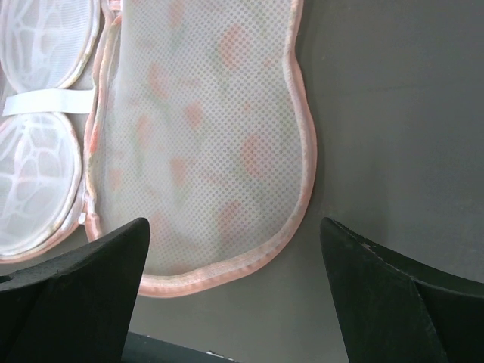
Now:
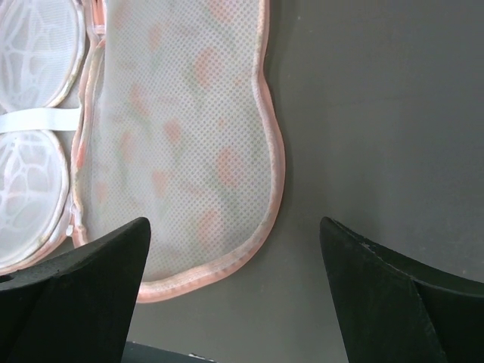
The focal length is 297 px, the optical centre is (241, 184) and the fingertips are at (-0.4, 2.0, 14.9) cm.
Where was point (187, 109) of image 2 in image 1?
[211, 92]
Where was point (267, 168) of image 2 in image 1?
[297, 158]
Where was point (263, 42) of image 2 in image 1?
[297, 19]
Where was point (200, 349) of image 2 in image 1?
[218, 347]
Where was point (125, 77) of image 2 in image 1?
[143, 56]
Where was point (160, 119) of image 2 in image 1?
[180, 102]
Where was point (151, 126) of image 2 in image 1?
[170, 110]
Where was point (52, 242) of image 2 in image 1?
[64, 230]
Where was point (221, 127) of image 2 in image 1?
[248, 112]
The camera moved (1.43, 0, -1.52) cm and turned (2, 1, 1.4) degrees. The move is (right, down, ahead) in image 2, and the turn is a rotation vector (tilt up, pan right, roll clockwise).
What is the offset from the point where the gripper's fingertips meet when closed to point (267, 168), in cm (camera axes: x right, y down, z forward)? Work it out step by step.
In image 1: (297, 158)
Lens distortion: small
Without the rotation = (297, 158) rotated by (-2, -1, -1.4) degrees = (291, 167)
Parallax in x = 291 - 267 = 24 px
Pixels from centre = 291 - 241 = 50 px
Depth = (focal length · move right - pixels from centre · move ahead) / parallax = (297 · 1.43 - 50 · (-1.52)) / 24 = (424.71 - (-76)) / 24 = 500.71 / 24 = 20.9 cm
Right of the camera = (x - centre x) · depth / focal length = (267 - 241) · 20.9 / 297 = 1.8 cm
Down from the camera = (y - centre y) · depth / focal length = (168 - 184) · 20.9 / 297 = -1.1 cm
From the fingertips = (right, down, depth) - fingertips = (1.8, -1.1, 20.9) - (-0.4, 2.0, 14.9) = (2.2, -3.1, 6.0) cm
Between the fingers? no
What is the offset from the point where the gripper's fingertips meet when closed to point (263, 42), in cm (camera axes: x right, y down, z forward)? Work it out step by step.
In image 1: (297, 19)
Lens distortion: small
Without the rotation = (297, 19) rotated by (-2, -1, -1.4) degrees = (287, 32)
Parallax in x = 287 - 263 = 24 px
Pixels from centre = 287 - 241 = 46 px
Depth = (focal length · move right - pixels from centre · move ahead) / parallax = (297 · 1.43 - 46 · (-1.52)) / 24 = (424.71 - (-69.92)) / 24 = 494.63 / 24 = 20.6 cm
Right of the camera = (x - centre x) · depth / focal length = (263 - 241) · 20.6 / 297 = 1.5 cm
Down from the camera = (y - centre y) · depth / focal length = (42 - 184) · 20.6 / 297 = -9.8 cm
From the fingertips = (right, down, depth) - fingertips = (1.5, -9.8, 20.6) - (-0.4, 2.0, 14.9) = (1.9, -11.8, 5.7) cm
Between the fingers? no
